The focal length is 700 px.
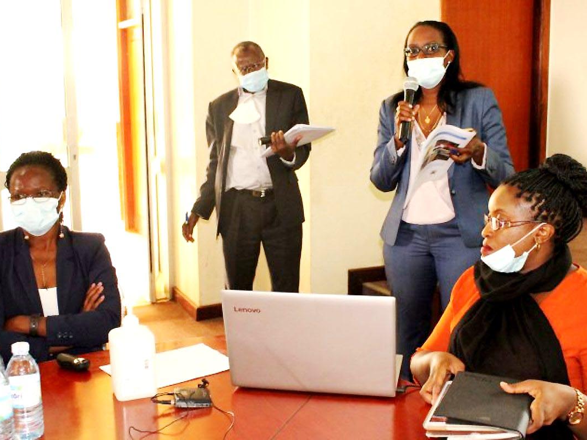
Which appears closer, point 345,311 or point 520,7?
point 345,311

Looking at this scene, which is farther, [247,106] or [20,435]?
[247,106]

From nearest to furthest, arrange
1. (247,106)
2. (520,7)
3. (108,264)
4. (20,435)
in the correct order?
1. (20,435)
2. (108,264)
3. (247,106)
4. (520,7)

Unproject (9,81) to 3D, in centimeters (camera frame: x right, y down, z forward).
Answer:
(-165, -80, 408)

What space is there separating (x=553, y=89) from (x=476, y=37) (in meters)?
1.46

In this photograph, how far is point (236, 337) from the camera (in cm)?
155

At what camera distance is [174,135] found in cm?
456

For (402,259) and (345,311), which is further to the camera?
(402,259)

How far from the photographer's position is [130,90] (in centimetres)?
519

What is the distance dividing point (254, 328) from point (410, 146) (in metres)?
1.17

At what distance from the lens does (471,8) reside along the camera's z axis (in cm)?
417

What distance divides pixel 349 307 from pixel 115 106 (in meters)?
4.58

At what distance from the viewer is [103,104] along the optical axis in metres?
5.76

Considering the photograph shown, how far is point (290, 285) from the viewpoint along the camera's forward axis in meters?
3.17

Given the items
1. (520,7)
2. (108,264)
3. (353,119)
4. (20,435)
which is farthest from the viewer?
(520,7)

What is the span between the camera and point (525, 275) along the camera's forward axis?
156cm

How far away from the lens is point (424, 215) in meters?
2.41

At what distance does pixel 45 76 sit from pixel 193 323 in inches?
68.9

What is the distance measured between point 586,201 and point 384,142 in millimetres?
1065

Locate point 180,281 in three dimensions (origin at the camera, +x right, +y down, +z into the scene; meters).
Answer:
(-0.76, 0.41, 4.74)

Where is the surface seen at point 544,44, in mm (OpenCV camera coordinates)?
(1735, -1213, 4845)

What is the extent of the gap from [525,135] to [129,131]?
292 cm

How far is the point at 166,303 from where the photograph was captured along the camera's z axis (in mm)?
4786
